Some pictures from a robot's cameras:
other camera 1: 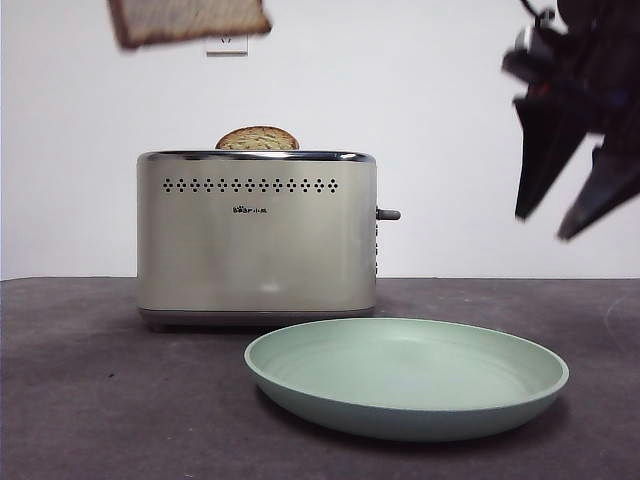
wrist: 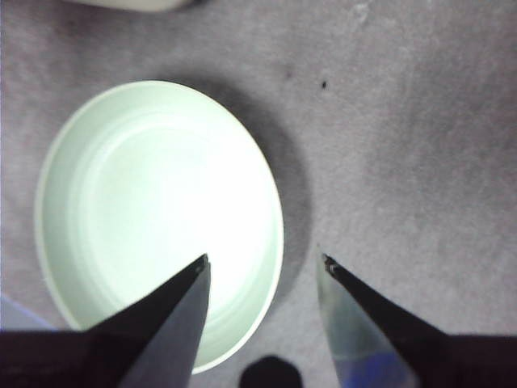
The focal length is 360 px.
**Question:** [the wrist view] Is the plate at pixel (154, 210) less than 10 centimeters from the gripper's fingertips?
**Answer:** no

